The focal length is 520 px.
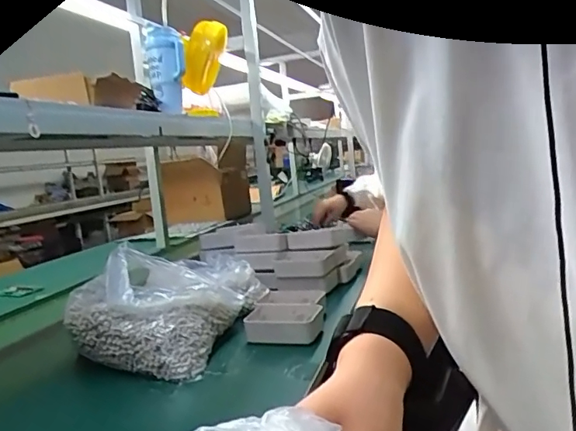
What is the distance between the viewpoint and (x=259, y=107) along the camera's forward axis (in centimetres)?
180.9

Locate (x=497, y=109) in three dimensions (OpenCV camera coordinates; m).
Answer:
(0.086, -0.044, 0.214)

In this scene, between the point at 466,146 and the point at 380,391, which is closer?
the point at 466,146

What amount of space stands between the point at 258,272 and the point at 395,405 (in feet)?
2.95

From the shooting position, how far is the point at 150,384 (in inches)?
31.35

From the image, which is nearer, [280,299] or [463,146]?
[463,146]

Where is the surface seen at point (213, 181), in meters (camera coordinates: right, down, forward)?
(-0.377, -0.172, 2.641)

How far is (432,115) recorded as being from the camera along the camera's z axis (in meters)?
0.24

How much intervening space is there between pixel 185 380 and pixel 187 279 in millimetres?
251

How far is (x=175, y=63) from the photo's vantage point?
4.502 ft

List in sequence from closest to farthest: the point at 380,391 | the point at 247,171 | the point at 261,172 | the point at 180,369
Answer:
the point at 380,391 < the point at 180,369 < the point at 261,172 < the point at 247,171

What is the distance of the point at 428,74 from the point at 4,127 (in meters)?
0.80

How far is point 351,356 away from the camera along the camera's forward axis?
301 millimetres

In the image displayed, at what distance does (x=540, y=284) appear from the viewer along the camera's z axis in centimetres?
22.2

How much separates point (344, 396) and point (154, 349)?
23.28 inches

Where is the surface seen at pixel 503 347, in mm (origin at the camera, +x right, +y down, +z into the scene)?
(104, 64, 252)

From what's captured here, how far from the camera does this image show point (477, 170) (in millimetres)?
228

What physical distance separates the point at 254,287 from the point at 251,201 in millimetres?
1823

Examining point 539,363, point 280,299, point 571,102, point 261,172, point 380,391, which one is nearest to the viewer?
point 571,102

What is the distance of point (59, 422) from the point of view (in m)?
0.73

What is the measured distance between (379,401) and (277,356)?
1.961 ft

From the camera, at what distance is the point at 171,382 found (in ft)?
2.57
